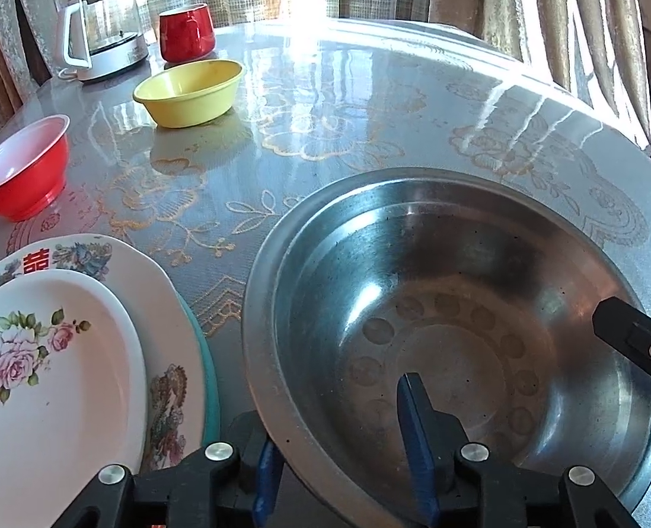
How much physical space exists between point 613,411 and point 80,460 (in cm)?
22.6

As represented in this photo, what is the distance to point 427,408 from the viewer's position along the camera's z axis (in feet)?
0.294

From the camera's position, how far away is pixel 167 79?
1.104 feet

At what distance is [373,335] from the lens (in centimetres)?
16.9

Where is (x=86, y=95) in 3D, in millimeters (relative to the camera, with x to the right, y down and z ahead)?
(-367, -263, 427)

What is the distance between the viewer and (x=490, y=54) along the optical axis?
0.573 meters

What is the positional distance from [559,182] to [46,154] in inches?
17.18

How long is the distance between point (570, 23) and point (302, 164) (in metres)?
0.975

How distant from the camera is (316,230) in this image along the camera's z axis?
149mm

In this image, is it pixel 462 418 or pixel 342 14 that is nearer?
pixel 462 418

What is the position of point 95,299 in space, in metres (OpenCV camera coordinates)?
(-0.105, 0.015, 0.141)

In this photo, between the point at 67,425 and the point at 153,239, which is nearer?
the point at 67,425

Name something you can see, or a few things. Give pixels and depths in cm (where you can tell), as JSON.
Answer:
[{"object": "glossy grey patterned table", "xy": [347, 110], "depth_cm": 33.9}, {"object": "stacked floral plates", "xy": [32, 394]}]

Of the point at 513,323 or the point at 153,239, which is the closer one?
the point at 513,323

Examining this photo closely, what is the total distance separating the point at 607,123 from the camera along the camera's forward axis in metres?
0.417

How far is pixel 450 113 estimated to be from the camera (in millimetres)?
350

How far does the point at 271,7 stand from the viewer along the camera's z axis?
83.2cm

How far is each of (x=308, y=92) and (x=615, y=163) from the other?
1.237 feet
